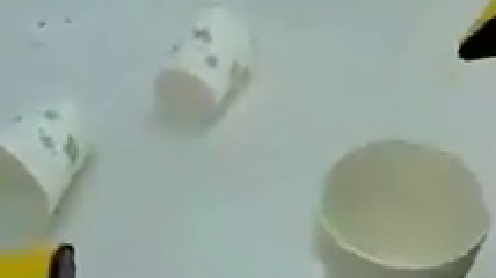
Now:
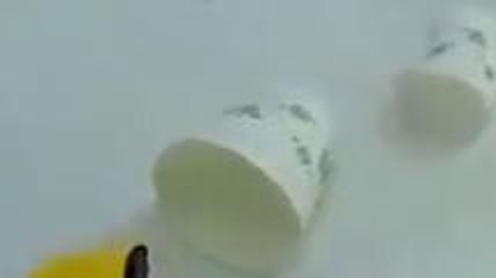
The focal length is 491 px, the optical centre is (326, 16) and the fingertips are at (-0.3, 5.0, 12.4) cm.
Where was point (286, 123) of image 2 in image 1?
[37, 122]
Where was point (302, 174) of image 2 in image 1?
[47, 156]
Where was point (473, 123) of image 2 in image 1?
[209, 104]
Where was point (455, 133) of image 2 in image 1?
[198, 116]
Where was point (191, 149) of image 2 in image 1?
out of view
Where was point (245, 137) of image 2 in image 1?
[6, 134]
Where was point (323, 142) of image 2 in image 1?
[68, 132]
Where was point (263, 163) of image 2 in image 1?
[15, 150]
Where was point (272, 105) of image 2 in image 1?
[31, 111]
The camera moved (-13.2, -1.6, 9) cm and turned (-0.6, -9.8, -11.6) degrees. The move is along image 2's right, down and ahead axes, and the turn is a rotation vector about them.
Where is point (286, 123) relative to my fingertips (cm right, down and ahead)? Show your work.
Same point in image 1: (37, 122)
Lens distortion: too large to triangulate
Depth ≈ 22.0 cm
Right of the camera ≈ -1.9 cm
Down from the camera ≈ 4.9 cm
Offset = (right, down, depth) − fingertips = (-1.9, 4.9, 22.0) − (-0.3, 5.0, 12.4) = (-1.6, -0.1, 9.6) cm
Would the fingertips close on that exact spot? no
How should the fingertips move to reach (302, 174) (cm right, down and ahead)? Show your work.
Same point in image 1: (47, 156)
Lens distortion: too large to triangulate
Depth ≈ 20.2 cm
Right of the camera ≈ -1.0 cm
Down from the camera ≈ 6.8 cm
Offset = (right, down, depth) − fingertips = (-1.0, 6.8, 20.2) − (-0.3, 5.0, 12.4) = (-0.7, 1.8, 7.8) cm
Would the fingertips close on that exact spot? no
